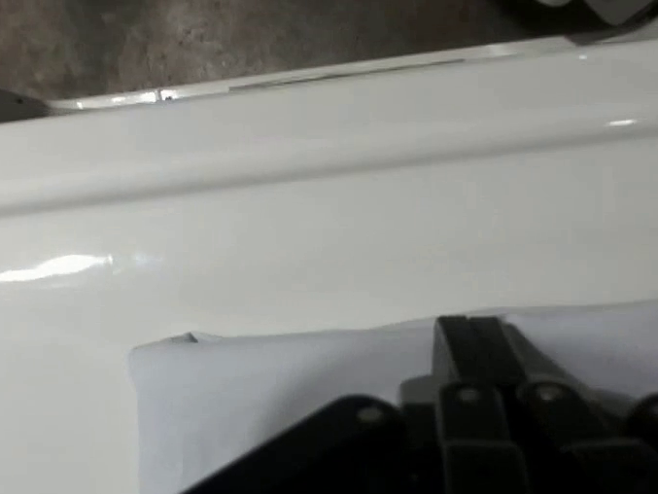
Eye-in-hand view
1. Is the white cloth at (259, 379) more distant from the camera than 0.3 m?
nope
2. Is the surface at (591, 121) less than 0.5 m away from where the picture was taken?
yep
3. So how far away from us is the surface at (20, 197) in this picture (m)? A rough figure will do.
0.23
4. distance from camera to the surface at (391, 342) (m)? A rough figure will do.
0.17
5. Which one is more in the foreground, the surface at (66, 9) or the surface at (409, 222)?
surface at (409, 222)
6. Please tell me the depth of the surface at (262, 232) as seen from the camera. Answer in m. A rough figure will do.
0.21
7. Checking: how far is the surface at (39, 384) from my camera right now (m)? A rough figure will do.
0.21
